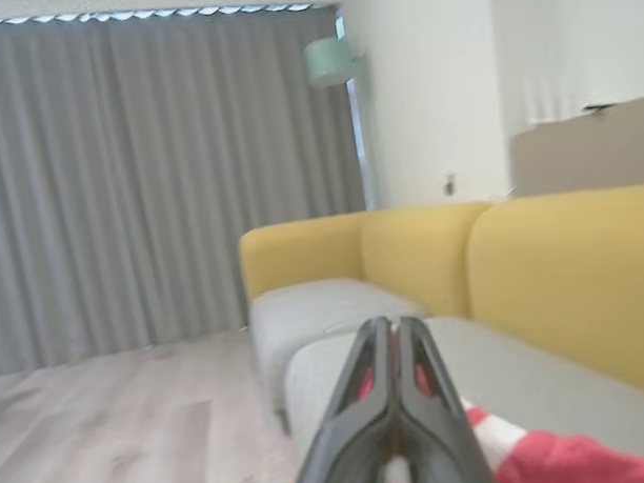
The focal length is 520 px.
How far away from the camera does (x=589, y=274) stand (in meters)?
0.986

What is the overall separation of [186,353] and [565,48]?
2492mm

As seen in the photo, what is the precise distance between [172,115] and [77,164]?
0.640 meters

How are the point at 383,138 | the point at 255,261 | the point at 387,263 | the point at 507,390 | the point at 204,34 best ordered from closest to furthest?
the point at 507,390 < the point at 387,263 < the point at 255,261 < the point at 383,138 < the point at 204,34

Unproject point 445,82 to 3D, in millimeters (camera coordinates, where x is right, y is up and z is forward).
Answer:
(525, 669, 2188)

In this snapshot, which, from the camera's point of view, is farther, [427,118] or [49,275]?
[49,275]

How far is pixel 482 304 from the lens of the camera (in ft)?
4.865

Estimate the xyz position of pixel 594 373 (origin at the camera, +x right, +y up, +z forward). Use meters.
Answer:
(0.508, -0.244, 0.888)

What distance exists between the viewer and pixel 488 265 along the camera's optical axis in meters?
1.421

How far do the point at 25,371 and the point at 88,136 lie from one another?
147.7cm

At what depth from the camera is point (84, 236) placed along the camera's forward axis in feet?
11.074

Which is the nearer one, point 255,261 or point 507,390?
point 507,390

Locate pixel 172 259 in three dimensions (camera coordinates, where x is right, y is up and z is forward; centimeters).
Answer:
(-94.9, -12.3, 346.3)

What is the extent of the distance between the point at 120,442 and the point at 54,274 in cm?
179.1

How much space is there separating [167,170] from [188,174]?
12.6cm

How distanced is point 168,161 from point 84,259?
79.6cm

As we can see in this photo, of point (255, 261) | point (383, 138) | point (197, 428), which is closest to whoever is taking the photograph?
point (197, 428)

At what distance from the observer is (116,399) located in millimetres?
2406

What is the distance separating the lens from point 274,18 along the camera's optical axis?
358.6cm

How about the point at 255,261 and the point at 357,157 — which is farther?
the point at 357,157

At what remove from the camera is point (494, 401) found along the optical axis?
0.809 meters

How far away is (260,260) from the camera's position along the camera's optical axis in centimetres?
275.6

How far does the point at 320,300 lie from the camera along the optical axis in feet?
6.847
